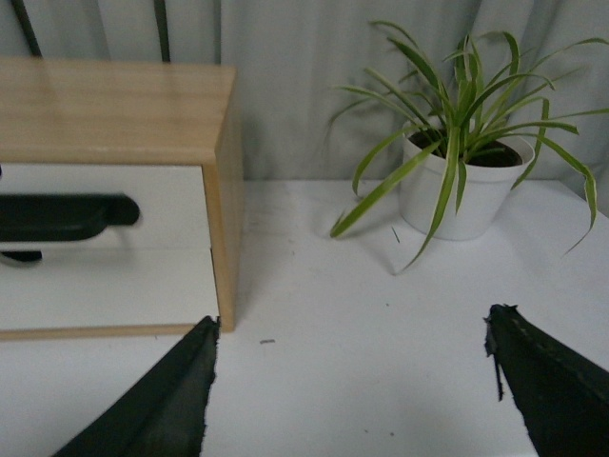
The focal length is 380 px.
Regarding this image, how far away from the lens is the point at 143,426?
64 mm

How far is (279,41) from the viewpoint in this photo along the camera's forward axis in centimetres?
52.0

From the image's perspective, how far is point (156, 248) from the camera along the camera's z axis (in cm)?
32.4

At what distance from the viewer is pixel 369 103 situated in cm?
59.1

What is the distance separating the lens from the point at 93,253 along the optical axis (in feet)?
1.051

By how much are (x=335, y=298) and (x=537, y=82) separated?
0.448 metres

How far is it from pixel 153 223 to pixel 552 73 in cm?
60.7

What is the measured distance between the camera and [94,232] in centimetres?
27.6

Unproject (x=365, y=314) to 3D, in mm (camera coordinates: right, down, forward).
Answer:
(71, 95, 440)

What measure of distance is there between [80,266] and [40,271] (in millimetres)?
36

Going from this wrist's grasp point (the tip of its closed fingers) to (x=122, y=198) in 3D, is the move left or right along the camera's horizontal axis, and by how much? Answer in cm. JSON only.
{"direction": "left", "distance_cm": 14.7}

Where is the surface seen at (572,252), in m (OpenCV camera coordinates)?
(0.395, 0.029, 0.555)

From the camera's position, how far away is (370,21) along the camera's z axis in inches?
20.35

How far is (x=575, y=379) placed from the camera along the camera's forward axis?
0.071m

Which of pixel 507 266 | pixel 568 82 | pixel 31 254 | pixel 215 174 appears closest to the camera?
pixel 215 174

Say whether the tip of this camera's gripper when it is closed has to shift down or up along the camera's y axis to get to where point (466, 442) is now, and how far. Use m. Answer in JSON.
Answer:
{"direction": "down", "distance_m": 0.161}

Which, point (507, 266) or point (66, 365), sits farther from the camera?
point (507, 266)

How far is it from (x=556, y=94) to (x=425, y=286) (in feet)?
1.271

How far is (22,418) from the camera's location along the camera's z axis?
32.4cm

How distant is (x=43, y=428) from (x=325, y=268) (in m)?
0.330

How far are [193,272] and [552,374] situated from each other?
0.310 m

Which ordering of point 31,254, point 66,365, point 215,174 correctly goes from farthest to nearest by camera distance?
point 66,365, point 31,254, point 215,174

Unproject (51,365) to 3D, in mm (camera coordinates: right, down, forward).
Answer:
(-246, 128, 364)

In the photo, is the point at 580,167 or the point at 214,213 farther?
the point at 580,167

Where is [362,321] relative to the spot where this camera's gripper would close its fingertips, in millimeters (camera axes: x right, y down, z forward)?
(57, 78, 331)

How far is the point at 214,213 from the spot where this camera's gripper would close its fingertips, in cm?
22.5
